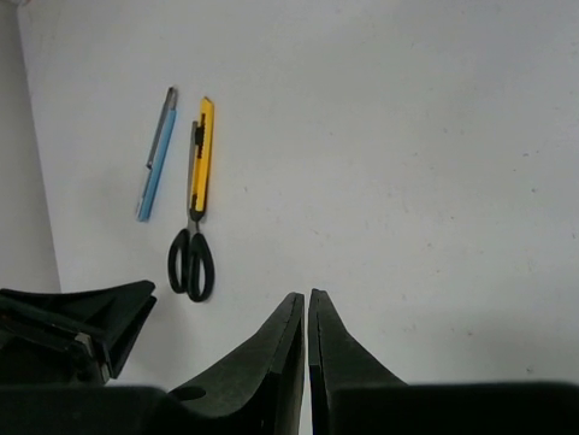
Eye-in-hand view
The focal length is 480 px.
1. Depth-wise, the spot at column 58, row 345 or the scissors at column 193, row 264: which comes first?
I'd say the spot at column 58, row 345.
2. Let me check the distance from the spot at column 347, row 266 to the scissors at column 193, row 264. A rough figure will do.
roughly 171 mm
3. Given the spot at column 1, row 275 and the spot at column 390, row 329, return the one farther from the camera.
The spot at column 1, row 275 is the farther one.
4. How much more depth does the spot at column 1, row 116 have than the spot at column 347, row 266? A rough figure will do.
It's 420 mm farther away.
5. Estimate the camera's range to the spot at column 194, row 166. A rough figure will do.
Approximately 414 mm.
6. How far off is the spot at column 423, row 348 from whoever took this picture? A rough figure will do.
Looks like 273 mm.
